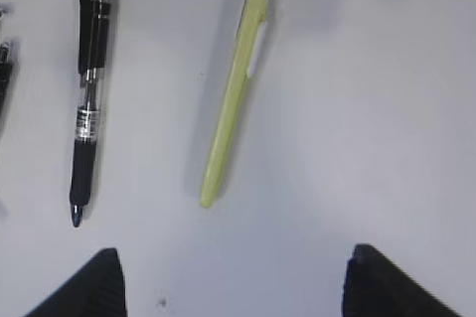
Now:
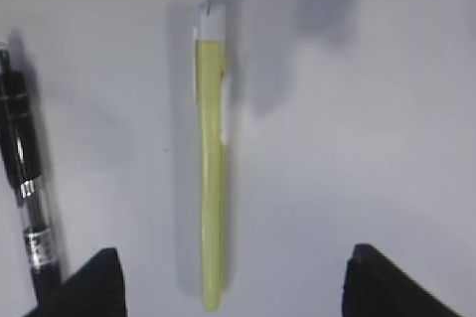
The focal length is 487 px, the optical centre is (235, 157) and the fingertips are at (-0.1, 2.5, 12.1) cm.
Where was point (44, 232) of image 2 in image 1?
[94, 112]
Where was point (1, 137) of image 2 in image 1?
[83, 29]
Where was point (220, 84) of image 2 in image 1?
[257, 29]
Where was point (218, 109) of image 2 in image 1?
[250, 48]
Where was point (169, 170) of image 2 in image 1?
[200, 91]
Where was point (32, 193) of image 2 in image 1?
[93, 79]
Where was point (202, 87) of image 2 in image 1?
[242, 27]
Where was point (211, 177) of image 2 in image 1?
[230, 103]
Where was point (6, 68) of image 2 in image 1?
out of view
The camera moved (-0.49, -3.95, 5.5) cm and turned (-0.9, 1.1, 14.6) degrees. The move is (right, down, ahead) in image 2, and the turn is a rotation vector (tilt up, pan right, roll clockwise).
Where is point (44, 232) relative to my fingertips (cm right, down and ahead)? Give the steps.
Match in image 1: (94, 112)
Lens distortion: small
Without the rotation = (94, 112) rotated by (0.9, -1.1, -14.6) degrees = (76, 143)
Disparity in y = 143 - 232 = -89 px
Pixels from centre = 143 - 157 = -14 px
Depth = (focal length · move down - pixels from centre · move ahead) / disparity = (487 · (-3.95) - (-14) · 5.5) / (-89) = (-1923.65 - (-77)) / (-89) = -1846.65 / (-89) = 20.7 cm
Right of the camera = (x - centre x) · depth / focal length = (44 - 235) · 20.7 / 487 = -8.1 cm
Down from the camera = (y - centre y) · depth / focal length = (232 - 157) · 20.7 / 487 = 3.2 cm
Offset = (right, down, depth) - fingertips = (-8.1, 3.2, 20.7) - (-0.1, 2.5, 12.1) = (-8.0, 0.7, 8.6) cm
Would closing now pinch that exact spot? no
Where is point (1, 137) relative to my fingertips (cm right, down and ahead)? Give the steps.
Match in image 1: (83, 29)
Lens distortion: small
Without the rotation = (83, 29) rotated by (0.9, -1.1, -14.6) degrees = (43, 64)
Disparity in y = 64 - 137 = -73 px
Pixels from centre = 64 - 157 = -93 px
Depth = (focal length · move down - pixels from centre · move ahead) / disparity = (487 · (-3.95) - (-93) · 5.5) / (-73) = (-1923.65 - (-511.5)) / (-73) = -1412.15 / (-73) = 19.3 cm
Right of the camera = (x - centre x) · depth / focal length = (1 - 235) · 19.3 / 487 = -9.3 cm
Down from the camera = (y - centre y) · depth / focal length = (137 - 157) · 19.3 / 487 = -0.8 cm
Offset = (right, down, depth) - fingertips = (-9.3, -0.8, 19.3) - (-0.1, 2.5, 12.1) = (-9.2, -3.3, 7.2) cm
Would closing now pinch that exact spot? no
